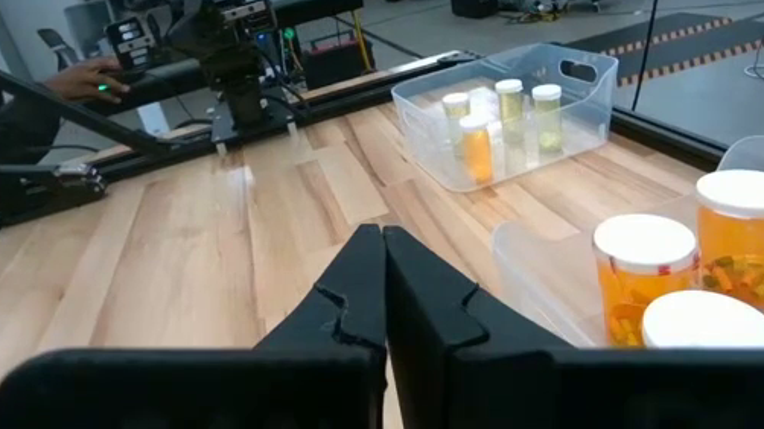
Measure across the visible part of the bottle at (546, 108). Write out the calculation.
Actual span ≈ 6.8 cm
Endpoints: (546, 84), (548, 152)
Apparent span = sqrt((548 - 546)^2 + (152 - 84)^2) = 68 px
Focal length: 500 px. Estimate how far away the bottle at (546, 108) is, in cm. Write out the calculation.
Depth = focal length * actual span / apparent span = 500 * 6.8 / 68 = 50.0 cm
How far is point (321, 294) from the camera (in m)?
0.072
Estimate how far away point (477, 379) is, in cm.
5.4
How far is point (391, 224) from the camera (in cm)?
45.2
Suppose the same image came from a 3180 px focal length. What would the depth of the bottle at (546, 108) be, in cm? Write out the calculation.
Depth = focal length * actual span / apparent span = 3180 * 6.8 / 68 = 318.0 cm
